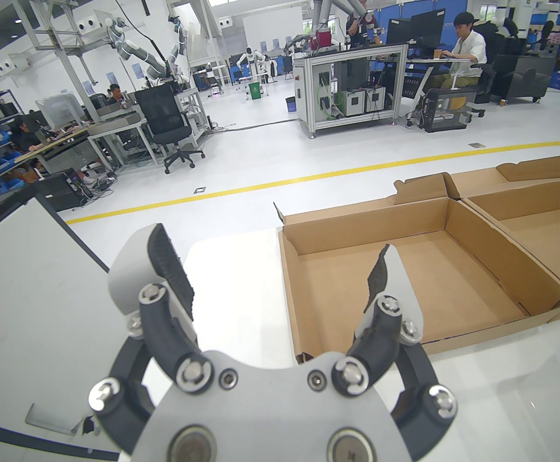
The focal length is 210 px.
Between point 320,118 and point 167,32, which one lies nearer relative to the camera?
point 320,118

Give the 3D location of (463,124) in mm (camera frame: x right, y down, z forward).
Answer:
(2362, -1356, 2416)

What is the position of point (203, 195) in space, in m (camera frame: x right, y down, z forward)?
(-0.744, -0.413, 2.239)

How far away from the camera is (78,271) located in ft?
1.484

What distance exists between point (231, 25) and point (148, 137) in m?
4.267

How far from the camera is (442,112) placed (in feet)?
7.884

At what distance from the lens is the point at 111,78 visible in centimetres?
388.5

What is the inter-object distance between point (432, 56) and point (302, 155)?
190.4 cm

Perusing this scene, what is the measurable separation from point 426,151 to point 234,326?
268.1cm

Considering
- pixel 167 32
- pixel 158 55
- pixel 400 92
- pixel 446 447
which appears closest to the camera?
pixel 446 447

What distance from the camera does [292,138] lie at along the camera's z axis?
119.77 inches

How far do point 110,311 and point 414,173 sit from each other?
7.594 feet

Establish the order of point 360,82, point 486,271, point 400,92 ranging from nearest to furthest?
point 486,271, point 400,92, point 360,82

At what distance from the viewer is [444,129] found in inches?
96.89

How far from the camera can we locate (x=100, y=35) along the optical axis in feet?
9.917

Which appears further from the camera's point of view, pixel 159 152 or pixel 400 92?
pixel 159 152

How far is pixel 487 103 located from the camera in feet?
10.078

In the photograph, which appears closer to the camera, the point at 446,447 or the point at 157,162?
the point at 446,447

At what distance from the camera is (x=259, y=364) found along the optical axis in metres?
0.281

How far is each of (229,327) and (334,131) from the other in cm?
323.4

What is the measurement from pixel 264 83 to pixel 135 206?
5450mm

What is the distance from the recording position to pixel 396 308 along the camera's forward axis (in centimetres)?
7.9

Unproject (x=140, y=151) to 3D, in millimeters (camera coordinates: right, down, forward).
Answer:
(-2431, -1506, 3729)
